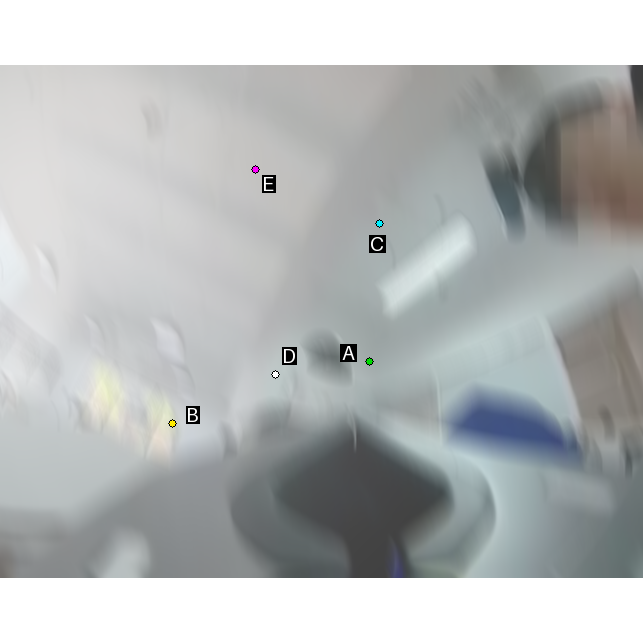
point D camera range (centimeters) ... 275
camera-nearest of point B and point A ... point A
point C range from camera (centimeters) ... 241
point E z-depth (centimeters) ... 216
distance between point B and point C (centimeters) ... 701
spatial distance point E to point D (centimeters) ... 249
